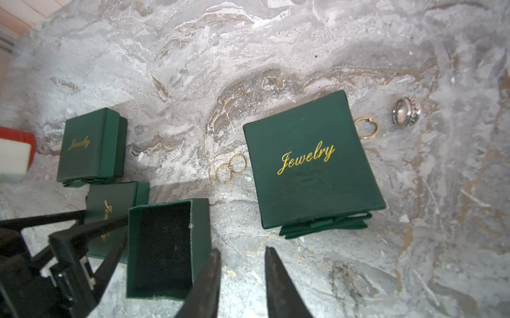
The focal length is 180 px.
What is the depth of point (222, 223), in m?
0.189
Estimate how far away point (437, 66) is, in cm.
15.1
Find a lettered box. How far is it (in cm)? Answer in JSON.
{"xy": [311, 162], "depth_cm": 13.8}
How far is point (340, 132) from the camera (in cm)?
13.4
